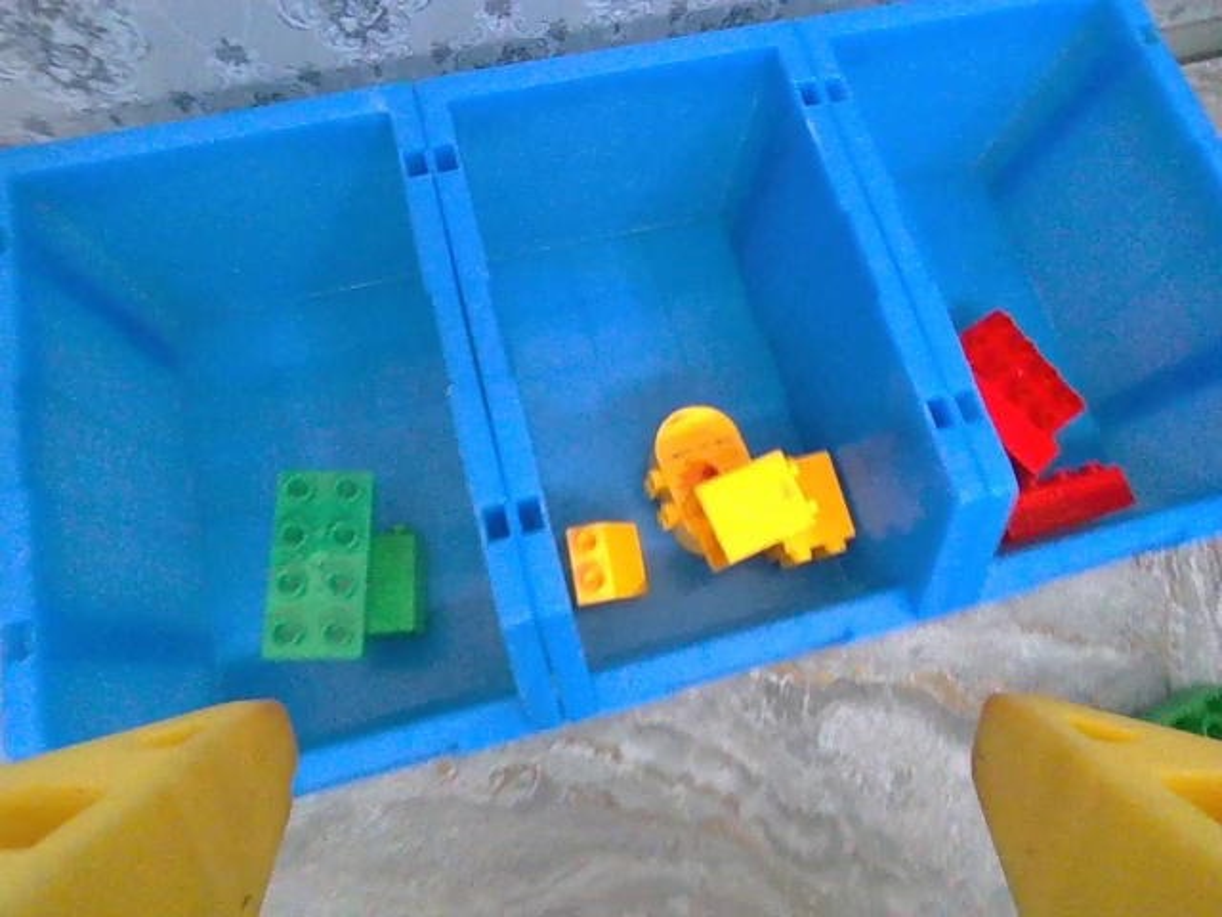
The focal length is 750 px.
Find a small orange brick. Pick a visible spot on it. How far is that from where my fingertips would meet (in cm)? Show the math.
Where the fingertips would meet: pixel (630, 741), depth ≈ 9.3 cm
Small orange brick: pixel (606, 562), depth ≈ 31.2 cm
Forward = object depth - fingertip depth = 31.2 - 9.3 = 21.9 cm
Right of the fingertips ≈ -0.7 cm
Down from the fingertips ≈ 0.8 cm
Total distance = sqrt(forward^2 + right^2 + down^2) = sqrt(21.9^2 + (-0.7)^2 + 0.8^2) = 21.9 cm
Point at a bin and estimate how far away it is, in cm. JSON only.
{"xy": [430, 734], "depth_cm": 26.6}
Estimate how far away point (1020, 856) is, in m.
0.084
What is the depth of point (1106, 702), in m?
0.341
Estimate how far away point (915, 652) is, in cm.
34.2
